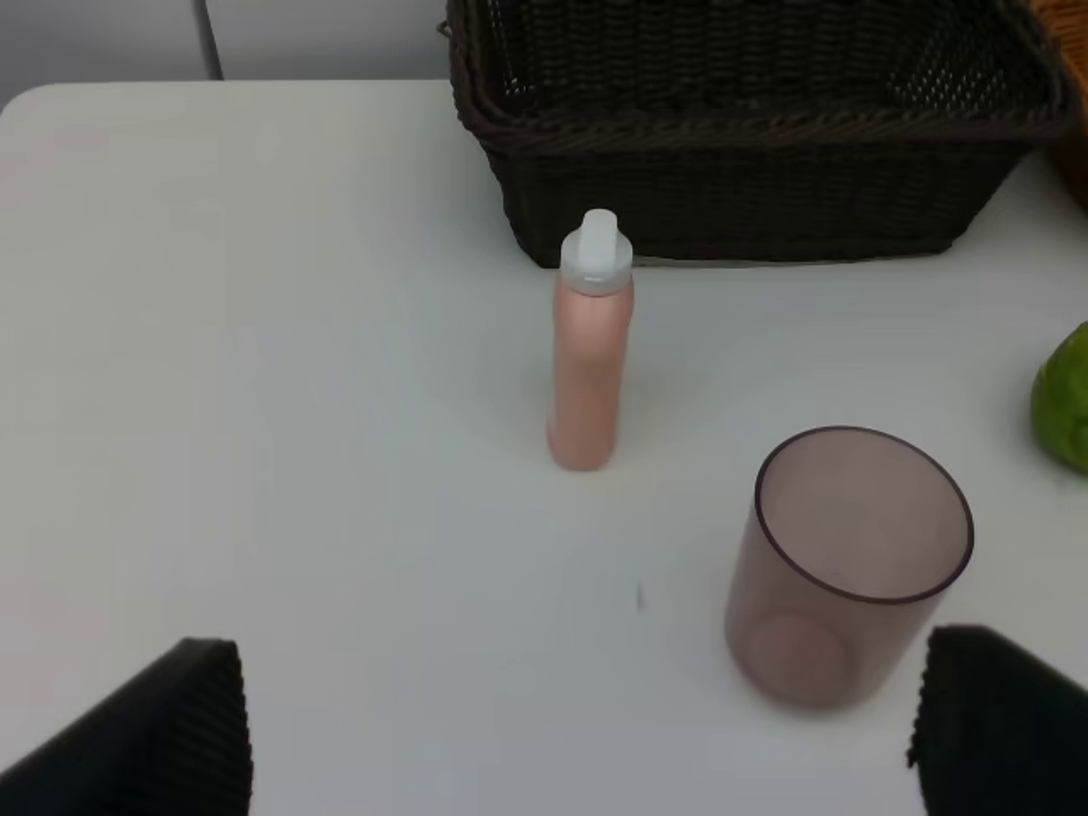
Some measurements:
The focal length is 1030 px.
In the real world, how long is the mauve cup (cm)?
about 10.5 centimetres
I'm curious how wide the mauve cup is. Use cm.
about 6.7 centimetres
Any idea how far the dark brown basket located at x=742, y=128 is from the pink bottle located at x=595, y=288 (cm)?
about 12.9 centimetres
